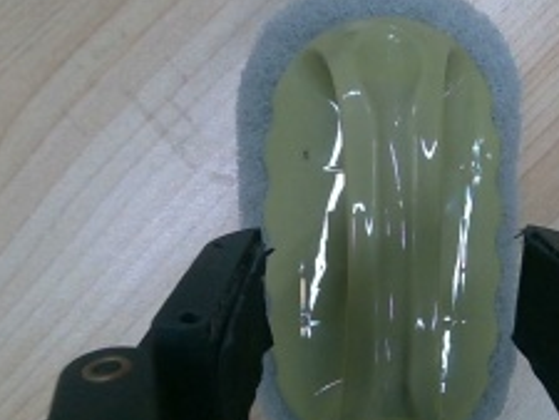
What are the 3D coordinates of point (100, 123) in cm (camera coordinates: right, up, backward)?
(-5.5, 2.7, -17.6)

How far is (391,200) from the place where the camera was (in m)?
0.123

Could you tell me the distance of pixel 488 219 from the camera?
118 mm

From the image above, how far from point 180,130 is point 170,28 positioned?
0.032m

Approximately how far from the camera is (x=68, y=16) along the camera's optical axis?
178mm

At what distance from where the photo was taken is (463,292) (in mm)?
121

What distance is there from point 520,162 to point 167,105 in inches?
4.37

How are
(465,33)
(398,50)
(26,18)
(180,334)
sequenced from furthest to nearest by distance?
(26,18) > (465,33) > (398,50) > (180,334)

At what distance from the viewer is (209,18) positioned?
0.569ft

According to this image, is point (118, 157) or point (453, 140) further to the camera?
point (118, 157)

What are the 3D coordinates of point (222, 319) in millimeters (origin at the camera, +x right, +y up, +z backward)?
(-8, -16, -77)

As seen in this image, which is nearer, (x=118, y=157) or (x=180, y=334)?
(x=180, y=334)

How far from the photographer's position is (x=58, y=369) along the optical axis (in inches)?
7.09

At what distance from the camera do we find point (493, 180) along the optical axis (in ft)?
0.389

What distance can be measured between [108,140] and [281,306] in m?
0.091

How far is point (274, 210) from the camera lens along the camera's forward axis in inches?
4.71

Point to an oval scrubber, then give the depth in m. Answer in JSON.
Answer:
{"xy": [383, 227], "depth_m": 0.123}
